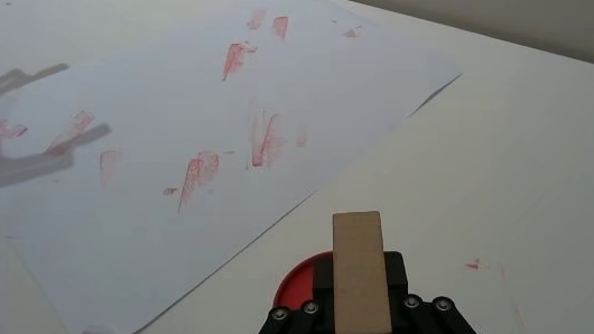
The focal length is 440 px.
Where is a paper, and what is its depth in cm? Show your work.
Location: (233, 114)
Endpoints: (22, 255), (338, 7)
Size in the image = √((338 − 22)² + (255 − 7)²) = 402 px
Real size ≈ 29.6 cm
Depth = focal length × real size ÷ size in the image = 440 × 29.6 ÷ 402 = 32.4 cm
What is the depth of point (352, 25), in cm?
38.0
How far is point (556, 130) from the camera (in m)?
0.305
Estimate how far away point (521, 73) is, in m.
0.344
